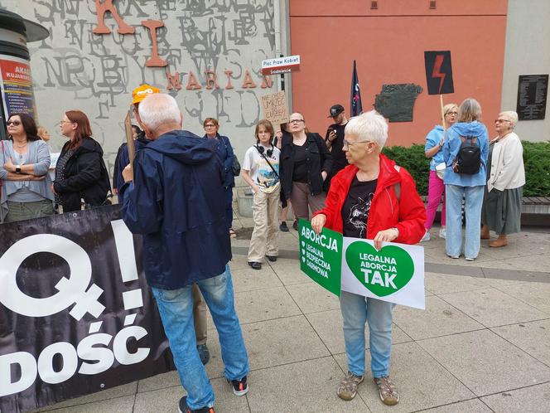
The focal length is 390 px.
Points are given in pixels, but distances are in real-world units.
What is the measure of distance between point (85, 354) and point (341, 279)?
1650 mm

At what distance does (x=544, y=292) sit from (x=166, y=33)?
8388mm

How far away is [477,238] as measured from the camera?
496cm

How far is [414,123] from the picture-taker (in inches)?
399

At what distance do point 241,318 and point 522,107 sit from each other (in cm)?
1059

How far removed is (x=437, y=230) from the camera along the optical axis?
6.49 metres

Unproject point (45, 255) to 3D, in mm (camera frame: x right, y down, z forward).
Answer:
(-1344, 289, 2279)

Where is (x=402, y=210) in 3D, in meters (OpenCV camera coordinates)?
(0.74, 0.02, 2.25)

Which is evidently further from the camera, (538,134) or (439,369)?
(538,134)

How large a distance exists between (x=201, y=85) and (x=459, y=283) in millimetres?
6902

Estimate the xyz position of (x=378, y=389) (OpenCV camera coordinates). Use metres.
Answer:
(0.66, 1.17, 2.48)

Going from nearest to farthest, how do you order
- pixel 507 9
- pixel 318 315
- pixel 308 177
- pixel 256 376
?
1. pixel 256 376
2. pixel 318 315
3. pixel 308 177
4. pixel 507 9

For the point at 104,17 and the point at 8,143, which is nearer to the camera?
the point at 8,143

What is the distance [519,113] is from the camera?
34.7 ft

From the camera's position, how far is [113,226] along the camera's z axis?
2.47 m

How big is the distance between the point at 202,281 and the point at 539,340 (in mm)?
2718

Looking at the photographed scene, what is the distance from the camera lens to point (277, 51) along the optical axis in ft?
28.8

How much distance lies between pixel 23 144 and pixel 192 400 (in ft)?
9.73

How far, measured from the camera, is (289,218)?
293 inches

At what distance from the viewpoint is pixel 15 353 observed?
2.25m

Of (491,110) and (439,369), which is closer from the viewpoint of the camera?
(439,369)

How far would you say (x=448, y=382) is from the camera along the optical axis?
8.43 feet

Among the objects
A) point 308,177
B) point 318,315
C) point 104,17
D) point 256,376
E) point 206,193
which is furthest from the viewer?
point 104,17
